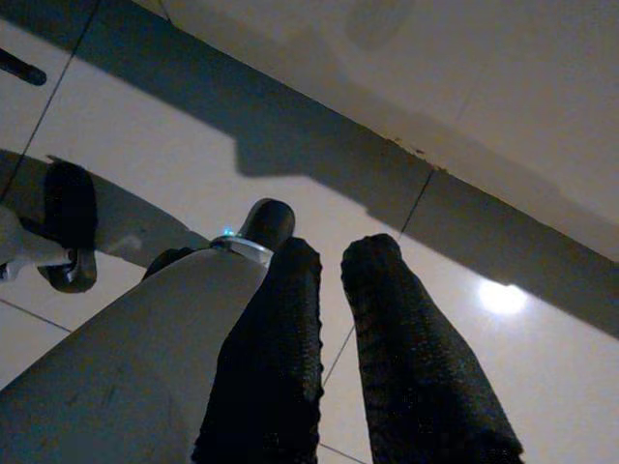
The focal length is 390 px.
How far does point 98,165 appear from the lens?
59.4 cm

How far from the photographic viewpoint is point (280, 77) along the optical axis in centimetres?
55.0

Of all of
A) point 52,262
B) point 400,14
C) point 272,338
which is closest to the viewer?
point 272,338

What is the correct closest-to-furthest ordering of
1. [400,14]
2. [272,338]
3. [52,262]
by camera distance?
[272,338]
[400,14]
[52,262]

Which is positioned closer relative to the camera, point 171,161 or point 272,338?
point 272,338

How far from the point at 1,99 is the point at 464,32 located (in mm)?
655

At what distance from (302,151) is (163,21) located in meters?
0.28

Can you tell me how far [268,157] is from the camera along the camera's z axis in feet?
1.96

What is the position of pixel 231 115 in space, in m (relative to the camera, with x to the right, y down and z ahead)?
(-0.117, -0.166, 0.593)

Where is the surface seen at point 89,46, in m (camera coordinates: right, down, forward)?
(-0.330, -0.268, 0.584)

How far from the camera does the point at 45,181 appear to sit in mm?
585

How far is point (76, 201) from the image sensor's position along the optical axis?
0.58 meters

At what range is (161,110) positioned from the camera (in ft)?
1.94

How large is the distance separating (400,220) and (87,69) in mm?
531

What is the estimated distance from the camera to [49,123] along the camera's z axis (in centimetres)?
58.7

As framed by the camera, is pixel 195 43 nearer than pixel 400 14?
No

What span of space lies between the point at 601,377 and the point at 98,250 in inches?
32.88

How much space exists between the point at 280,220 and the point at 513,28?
15.92 inches

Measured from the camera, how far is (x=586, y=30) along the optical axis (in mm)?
206

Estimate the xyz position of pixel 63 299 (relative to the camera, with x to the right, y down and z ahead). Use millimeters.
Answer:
(-390, 120, 613)

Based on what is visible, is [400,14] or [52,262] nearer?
[400,14]

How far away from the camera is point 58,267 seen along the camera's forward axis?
0.56 m

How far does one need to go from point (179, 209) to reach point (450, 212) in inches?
16.61
